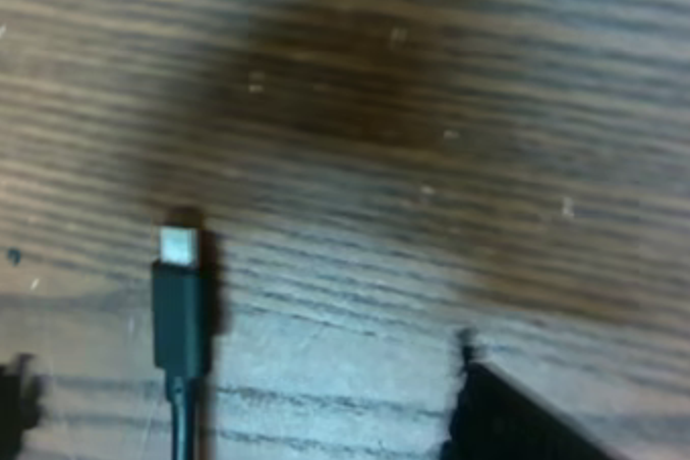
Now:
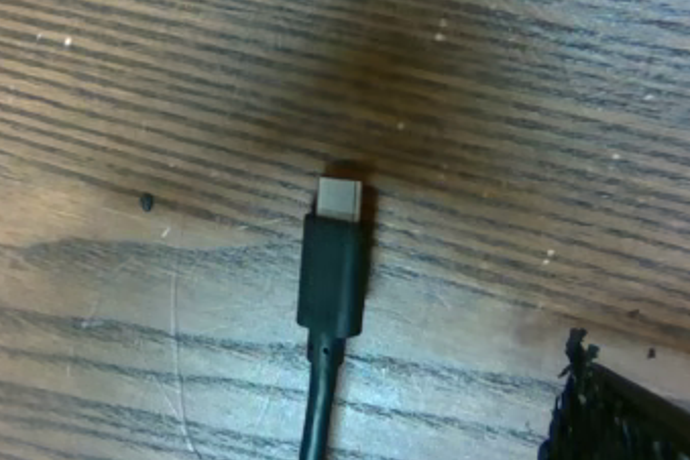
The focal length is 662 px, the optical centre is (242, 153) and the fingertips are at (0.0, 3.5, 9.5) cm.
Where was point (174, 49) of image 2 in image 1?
[19, 113]
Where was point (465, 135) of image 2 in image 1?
[291, 179]
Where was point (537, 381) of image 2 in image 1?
[383, 402]
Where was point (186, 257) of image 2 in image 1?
[56, 305]
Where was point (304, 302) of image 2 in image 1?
[158, 345]
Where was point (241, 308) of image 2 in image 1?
[112, 349]
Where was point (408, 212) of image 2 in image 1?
[248, 253]
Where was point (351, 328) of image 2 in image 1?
[201, 368]
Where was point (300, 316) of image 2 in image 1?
[156, 358]
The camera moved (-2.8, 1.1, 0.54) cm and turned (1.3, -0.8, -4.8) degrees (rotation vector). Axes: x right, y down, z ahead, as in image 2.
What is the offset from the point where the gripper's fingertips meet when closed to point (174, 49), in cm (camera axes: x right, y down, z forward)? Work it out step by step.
Same point in image 1: (19, 113)
Lens distortion: small
Corrected for the turn = (19, 113) rotated by (-1.3, 0.8, 4.8) degrees = (33, 110)
Parallax in x = 33 - 174 = -141 px
Pixels from centre = 33 - 242 = -209 px
Depth = (focal length · move right - pixels from centre · move ahead) / parallax = (662 · (-2.8) - (-209) · 0.54) / (-141) = (-1853.6 - (-112.86)) / (-141) = -1740.74 / (-141) = 12.3 cm
Right of the camera = (x - centre x) · depth / focal length = (174 - 242) · 12.3 / 662 = -1.3 cm
Down from the camera = (y - centre y) · depth / focal length = (49 - 153) · 12.3 / 662 = -1.9 cm
Offset = (right, down, depth) - fingertips = (-1.3, -1.9, 12.3) - (0.0, 3.5, 9.5) = (-1.3, -5.4, 2.8) cm
Would the fingertips close on that exact spot? no
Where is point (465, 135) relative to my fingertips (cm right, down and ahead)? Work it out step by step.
Same point in image 1: (291, 179)
Lens distortion: small
Corrected for the turn = (291, 179) rotated by (-1.3, 0.8, 4.8) degrees = (297, 198)
Parallax in x = 297 - 465 = -168 px
Pixels from centre = 297 - 242 = 55 px
Depth = (focal length · move right - pixels from centre · move ahead) / parallax = (662 · (-2.8) - 55 · 0.54) / (-168) = (-1853.6 - 29.7) / (-168) = -1883.3 / (-168) = 11.2 cm
Right of the camera = (x - centre x) · depth / focal length = (465 - 242) · 11.2 / 662 = 3.8 cm
Down from the camera = (y - centre y) · depth / focal length = (135 - 153) · 11.2 / 662 = -0.3 cm
Offset = (right, down, depth) - fingertips = (3.8, -0.3, 11.2) - (0.0, 3.5, 9.5) = (3.8, -3.8, 1.7) cm
Would the fingertips close on that exact spot? no
